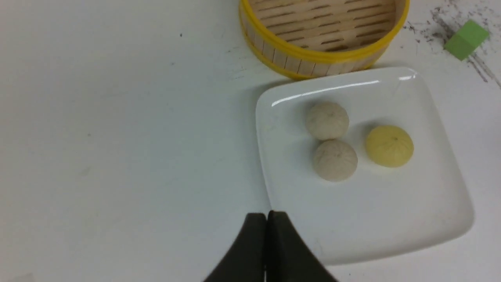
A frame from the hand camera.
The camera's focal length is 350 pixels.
Query: What sign is the off-white steamed bun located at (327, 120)'s horizontal offset from centre if leftward counts as positive, negative or positive?
Result: Negative
Query: To turn away from the off-white steamed bun, should the wrist camera pan left or right?
Result: Left
Query: Centered and lined up on top of the plate located at (381, 214), would the off-white steamed bun extend past both ends of it?
Result: No
Query: Is a small cleared corner of the counter enough for the off-white steamed bun if it's enough for the plate located at (381, 214)?
Result: Yes
Query: Compared with panning right, does panning the camera left carry less or more chance of the plate located at (381, 214) blocking the middle of the view?
Result: Less
Query: If arms enter from the left and right edges of the photo and the nearer arm always does the grasp, should the right arm take the plate located at (381, 214)?
Result: Yes
